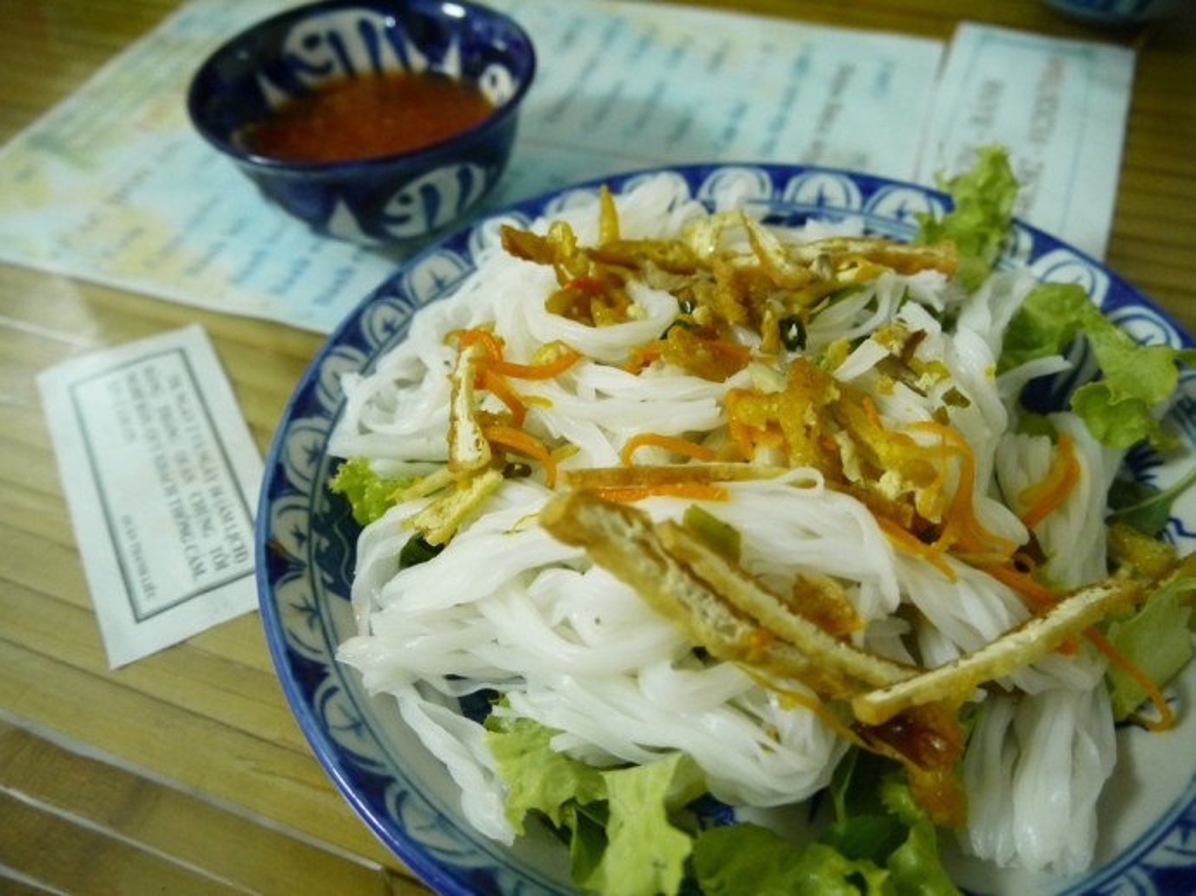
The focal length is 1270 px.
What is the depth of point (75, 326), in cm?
37.0
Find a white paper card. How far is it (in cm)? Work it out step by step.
Position in the image: (156, 489)
Opposite edges: (136, 344), (177, 642)
Apparent span = √((177 − 136)² + (642 − 344)²) = 301 px
True span ≈ 7.5 cm
Depth = focal length × true span ÷ apparent span = 1270 × 7.5 ÷ 301 = 31.6 cm
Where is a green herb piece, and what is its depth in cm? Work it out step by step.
Position in the image: (976, 214)
Opposite edges: (959, 279), (995, 146)
Apparent span = √((995 − 959)² + (279 − 146)²) = 138 px
True span ≈ 3.3 cm
Depth = focal length × true span ÷ apparent span = 1270 × 3.3 ÷ 138 = 30.4 cm
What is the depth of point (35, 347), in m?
0.37
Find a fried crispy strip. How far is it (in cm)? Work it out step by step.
Position in the image: (704, 600)
Opposite edges: (545, 506), (895, 680)
Apparent span = √((895 − 545)² + (680 − 506)²) = 391 px
True span ≈ 6.5 cm
Depth = focal length × true span ÷ apparent span = 1270 × 6.5 ÷ 391 = 21.1 cm
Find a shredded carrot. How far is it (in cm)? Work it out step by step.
Position in the image: (663, 491)
Opposite edges: (591, 491), (727, 491)
Apparent span = 727 − 591 = 136 px
True span ≈ 2.5 cm
Depth = focal length × true span ÷ apparent span = 1270 × 2.5 ÷ 136 = 23.3 cm
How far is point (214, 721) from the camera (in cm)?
26.7
